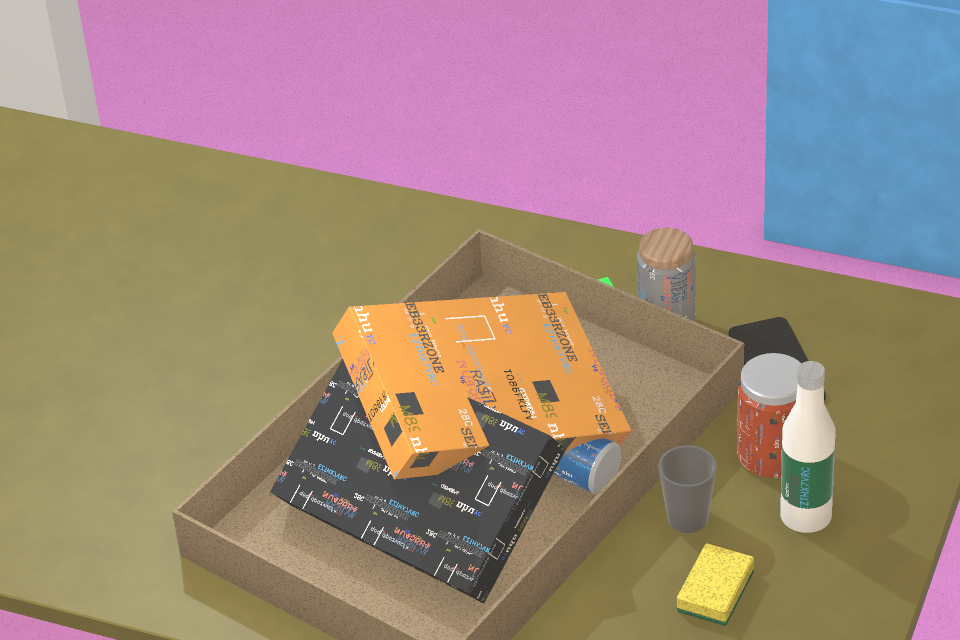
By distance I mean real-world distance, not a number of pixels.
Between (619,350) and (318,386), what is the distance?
0.389m

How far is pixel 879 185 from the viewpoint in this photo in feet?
15.476

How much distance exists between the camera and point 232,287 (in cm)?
360.2

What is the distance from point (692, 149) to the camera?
5098 millimetres

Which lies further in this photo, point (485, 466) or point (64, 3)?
point (64, 3)

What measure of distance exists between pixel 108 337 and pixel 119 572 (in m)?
0.415

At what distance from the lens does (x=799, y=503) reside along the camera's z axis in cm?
319.2

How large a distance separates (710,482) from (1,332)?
974mm

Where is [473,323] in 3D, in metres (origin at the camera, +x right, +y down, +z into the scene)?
(-0.008, 0.004, 3.273)

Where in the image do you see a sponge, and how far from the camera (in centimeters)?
[715, 584], 313.5 centimeters

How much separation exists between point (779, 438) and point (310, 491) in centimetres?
55.2

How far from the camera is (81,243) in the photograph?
368.5 cm

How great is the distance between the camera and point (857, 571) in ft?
10.409

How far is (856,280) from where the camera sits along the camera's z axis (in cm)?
354.6

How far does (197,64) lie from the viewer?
17.639 feet

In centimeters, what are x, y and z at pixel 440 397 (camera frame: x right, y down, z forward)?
(-4.5, 8.9, 317.9)

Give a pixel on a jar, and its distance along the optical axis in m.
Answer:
(765, 411), 3.213 m

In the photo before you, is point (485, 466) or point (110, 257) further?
point (110, 257)

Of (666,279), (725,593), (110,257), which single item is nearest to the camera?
(725,593)
